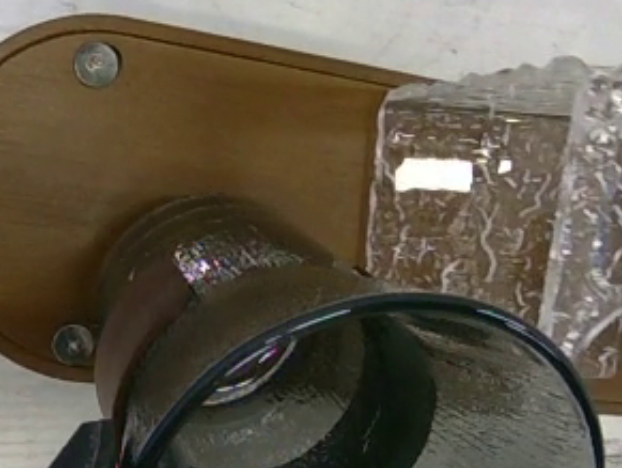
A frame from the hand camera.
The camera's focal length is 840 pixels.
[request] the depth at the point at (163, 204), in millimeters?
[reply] around 237 mm
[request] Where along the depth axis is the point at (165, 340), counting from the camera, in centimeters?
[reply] around 14.4 cm
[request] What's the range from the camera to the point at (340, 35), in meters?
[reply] around 0.287 m
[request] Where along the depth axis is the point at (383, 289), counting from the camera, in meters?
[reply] around 0.127 m
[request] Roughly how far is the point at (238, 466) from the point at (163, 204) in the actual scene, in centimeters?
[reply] around 8.1 cm
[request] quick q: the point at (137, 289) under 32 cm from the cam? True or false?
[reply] true
